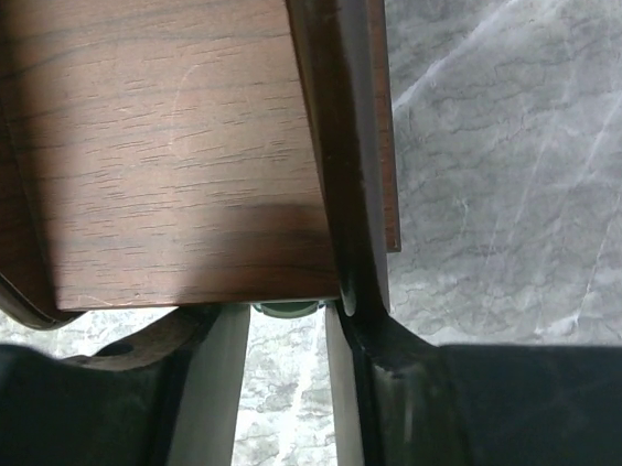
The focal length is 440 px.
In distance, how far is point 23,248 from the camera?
0.091m

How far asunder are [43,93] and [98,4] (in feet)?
0.068

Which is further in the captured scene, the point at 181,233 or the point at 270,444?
the point at 270,444

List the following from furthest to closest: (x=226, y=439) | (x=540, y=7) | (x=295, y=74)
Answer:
(x=540, y=7) → (x=226, y=439) → (x=295, y=74)

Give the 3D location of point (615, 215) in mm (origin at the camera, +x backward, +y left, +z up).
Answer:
(-160, -112, 7)

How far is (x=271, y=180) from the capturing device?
0.276 ft

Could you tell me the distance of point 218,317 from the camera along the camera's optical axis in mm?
97

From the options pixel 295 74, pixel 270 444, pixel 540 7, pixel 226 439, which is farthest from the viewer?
pixel 270 444

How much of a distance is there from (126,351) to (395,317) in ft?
0.421

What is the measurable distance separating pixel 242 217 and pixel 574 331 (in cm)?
15.3

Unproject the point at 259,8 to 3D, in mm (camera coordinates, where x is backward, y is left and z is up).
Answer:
(-74, 9, 39)

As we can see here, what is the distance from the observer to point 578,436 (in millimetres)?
30

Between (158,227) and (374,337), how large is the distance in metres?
0.049

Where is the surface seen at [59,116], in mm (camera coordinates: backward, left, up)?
(-84, 50, 23)

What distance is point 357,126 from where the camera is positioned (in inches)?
2.36

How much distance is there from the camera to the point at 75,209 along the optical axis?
9.0 centimetres

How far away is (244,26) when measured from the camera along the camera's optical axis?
75 mm

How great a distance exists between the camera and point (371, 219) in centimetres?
7.2

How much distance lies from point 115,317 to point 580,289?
0.200m

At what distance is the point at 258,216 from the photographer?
8.7 cm

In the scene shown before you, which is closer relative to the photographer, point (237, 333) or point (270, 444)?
point (237, 333)

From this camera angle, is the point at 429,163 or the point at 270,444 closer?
the point at 429,163
